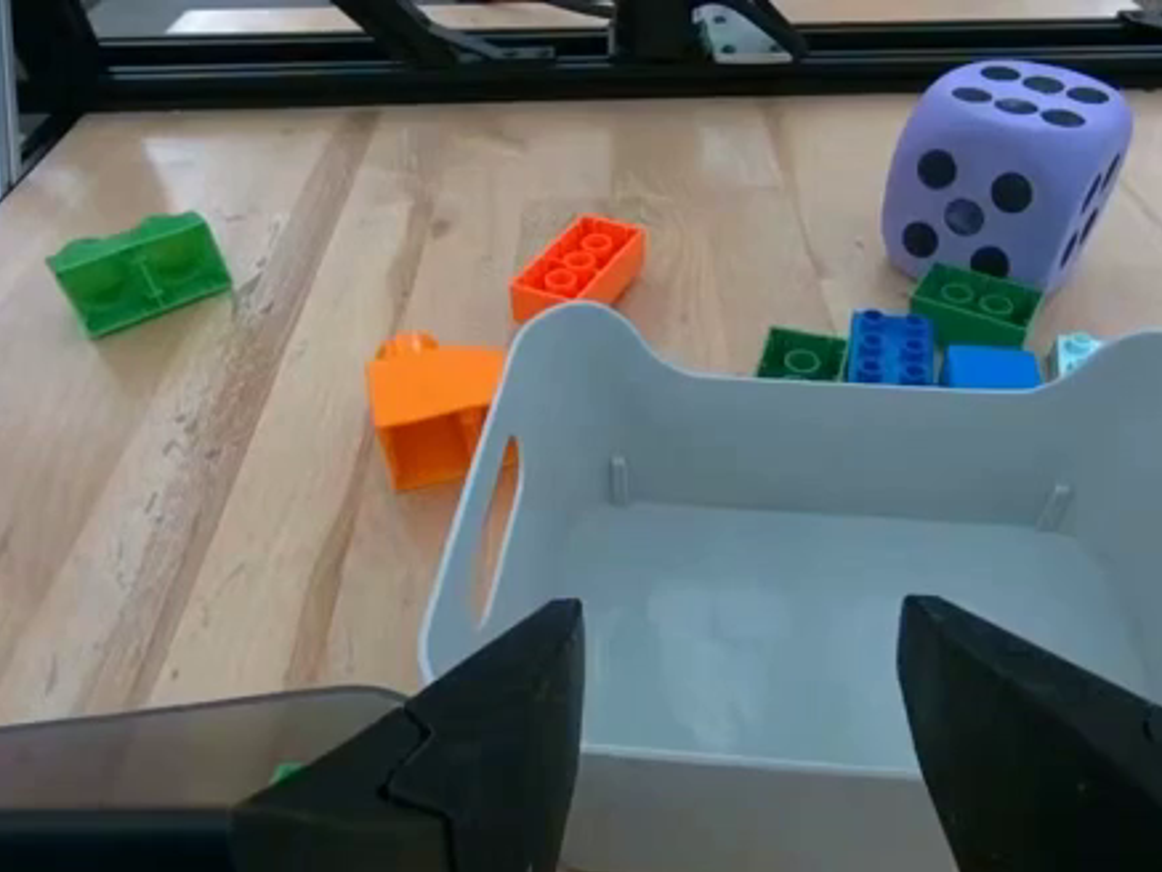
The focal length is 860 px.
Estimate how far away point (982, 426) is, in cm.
26.1
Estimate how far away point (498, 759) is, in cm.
6.9
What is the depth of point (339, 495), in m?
0.303
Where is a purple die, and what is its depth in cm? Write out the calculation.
Position in the image: (998, 166)
Opposite edges: (988, 273), (1025, 61)
Size in the image = √((1025 - 988)² + (273 - 61)²) = 215 px
True size ≈ 9.3 cm
Distance = focal length × true size / size in the image = 860 × 9.3 / 215 = 37.2 cm
